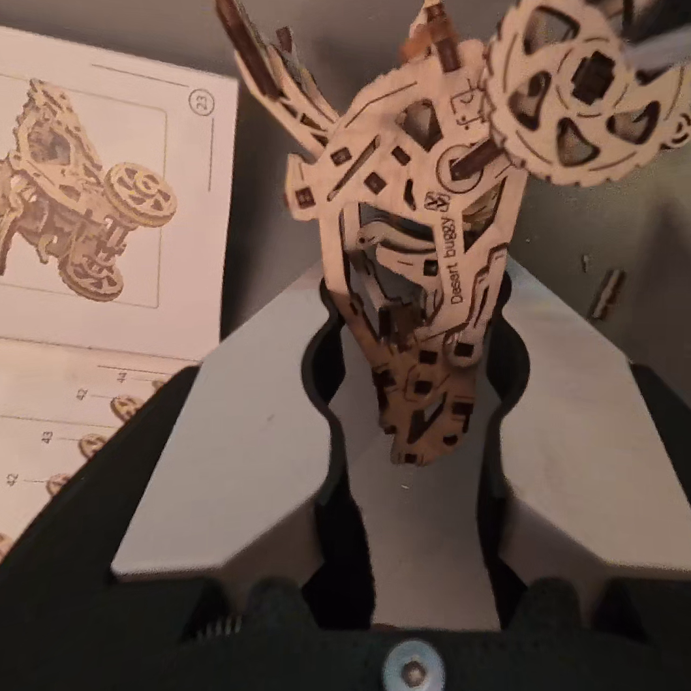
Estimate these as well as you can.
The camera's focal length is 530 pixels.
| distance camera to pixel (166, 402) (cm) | 9.1 |
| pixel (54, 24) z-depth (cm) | 15.2 |
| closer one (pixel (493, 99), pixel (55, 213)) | pixel (493, 99) |
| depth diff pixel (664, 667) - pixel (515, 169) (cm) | -5.2 |
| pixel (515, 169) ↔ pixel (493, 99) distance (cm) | 2.3 |
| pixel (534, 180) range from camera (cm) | 16.3 |
